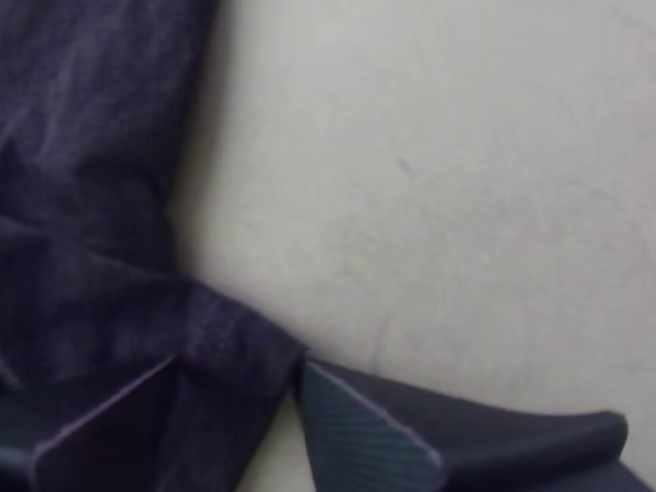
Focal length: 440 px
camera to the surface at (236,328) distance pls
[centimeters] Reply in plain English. The camera is 11.6 cm from the surface at (236,328).
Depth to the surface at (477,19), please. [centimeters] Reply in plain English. The depth is 10.1 cm.
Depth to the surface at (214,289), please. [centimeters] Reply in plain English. Approximately 11.9 cm.
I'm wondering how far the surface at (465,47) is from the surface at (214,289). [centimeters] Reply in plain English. It comes to 9.5 cm.
